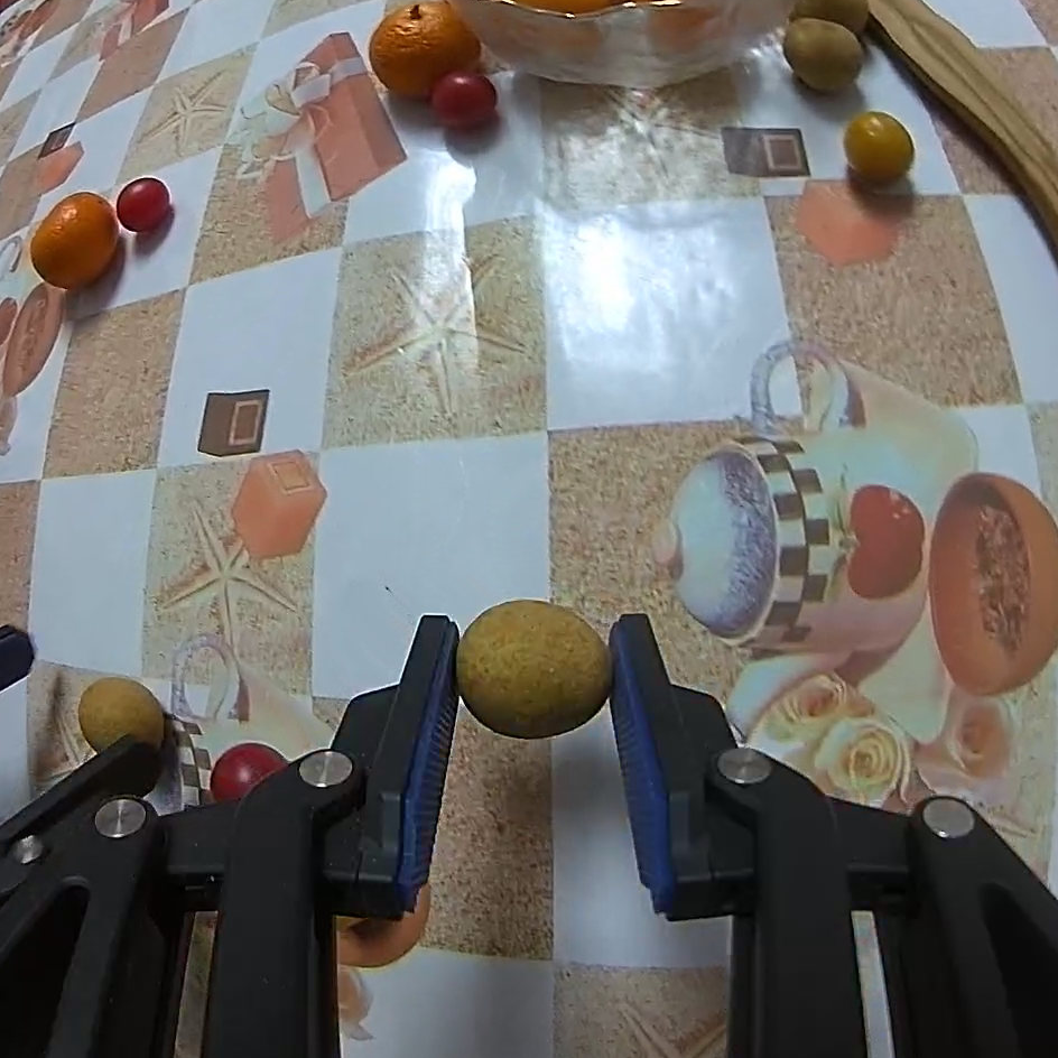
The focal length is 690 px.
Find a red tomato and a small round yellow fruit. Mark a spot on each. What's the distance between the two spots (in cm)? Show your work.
Red tomato: pixel (244, 764), depth ≈ 14.6 cm
Small round yellow fruit: pixel (531, 668), depth ≈ 10.5 cm
Difference in the image plane ≈ 8.0 cm
Depth difference = 14.6 - 10.5 = 4.1 cm
Total distance = √(difference in the image plane² + depth difference²) = √(8.0² + 4.1²) = 9.0 cm
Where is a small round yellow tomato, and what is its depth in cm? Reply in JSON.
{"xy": [880, 147], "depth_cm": 15.3}
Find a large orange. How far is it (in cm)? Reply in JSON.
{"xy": [76, 238], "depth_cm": 20.4}
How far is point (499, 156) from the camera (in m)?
0.196
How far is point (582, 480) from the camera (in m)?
0.164
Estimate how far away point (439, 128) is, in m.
0.205
